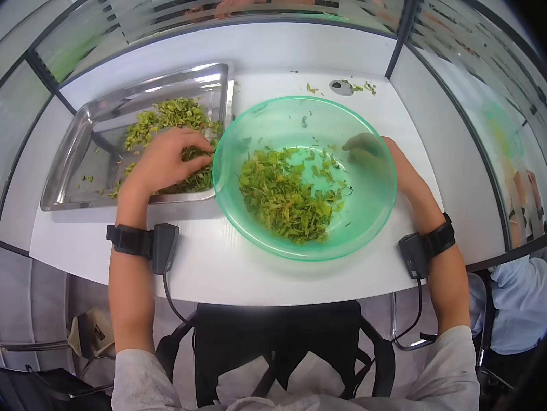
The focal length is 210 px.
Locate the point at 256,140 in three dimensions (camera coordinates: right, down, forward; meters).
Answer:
(-0.029, -0.111, 0.349)

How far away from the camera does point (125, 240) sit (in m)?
0.22

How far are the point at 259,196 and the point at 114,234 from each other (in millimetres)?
206

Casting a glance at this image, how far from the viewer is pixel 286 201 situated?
292mm

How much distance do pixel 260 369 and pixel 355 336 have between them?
279 mm

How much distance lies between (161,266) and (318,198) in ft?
0.80

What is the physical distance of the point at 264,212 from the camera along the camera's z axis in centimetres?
28.2

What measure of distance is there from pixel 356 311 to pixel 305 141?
1.517 feet

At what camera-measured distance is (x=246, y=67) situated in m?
0.42

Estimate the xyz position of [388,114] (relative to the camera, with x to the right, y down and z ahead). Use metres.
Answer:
(0.254, -0.192, 0.376)

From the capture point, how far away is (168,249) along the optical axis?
25.1 centimetres

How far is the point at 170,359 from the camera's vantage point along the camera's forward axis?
0.31 metres

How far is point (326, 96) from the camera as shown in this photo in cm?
39.2

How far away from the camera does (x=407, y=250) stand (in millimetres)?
255

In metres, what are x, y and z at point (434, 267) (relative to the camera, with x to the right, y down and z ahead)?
(0.243, 0.092, 0.234)

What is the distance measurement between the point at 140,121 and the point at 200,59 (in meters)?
0.22

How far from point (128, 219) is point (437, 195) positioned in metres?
0.52

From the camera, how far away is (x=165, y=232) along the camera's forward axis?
250mm
